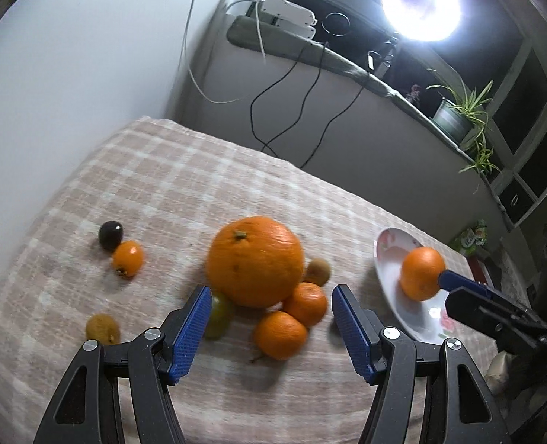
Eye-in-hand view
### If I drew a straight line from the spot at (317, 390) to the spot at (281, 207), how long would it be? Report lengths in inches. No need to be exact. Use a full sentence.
The real-world distance between the spot at (317, 390) and the spot at (281, 207) is approximately 8 inches.

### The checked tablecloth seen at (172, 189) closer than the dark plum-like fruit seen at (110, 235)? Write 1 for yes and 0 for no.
0

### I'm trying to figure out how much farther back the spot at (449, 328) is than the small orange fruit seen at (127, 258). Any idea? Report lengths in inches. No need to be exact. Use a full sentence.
In this image, the spot at (449, 328) is behind the small orange fruit seen at (127, 258) by roughly 3 inches.

